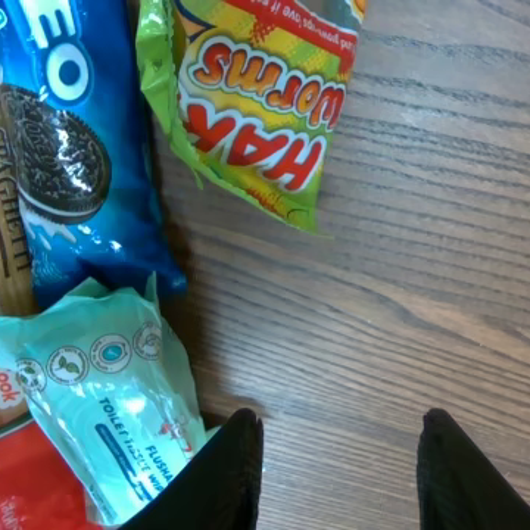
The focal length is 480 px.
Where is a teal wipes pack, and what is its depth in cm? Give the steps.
Position in the image: (94, 355)
Endpoints: (37, 421), (163, 320)
Apparent size = √((163 - 37)² + (421 - 320)²) = 161 px
Real size ≈ 6.0 cm
Distance = focal length · real size / apparent size = 480 · 6.0 / 161 = 17.9 cm
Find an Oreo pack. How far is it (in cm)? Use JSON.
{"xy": [59, 41], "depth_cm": 15.0}
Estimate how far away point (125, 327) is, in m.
0.176
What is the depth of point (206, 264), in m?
0.214
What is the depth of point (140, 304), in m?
0.181
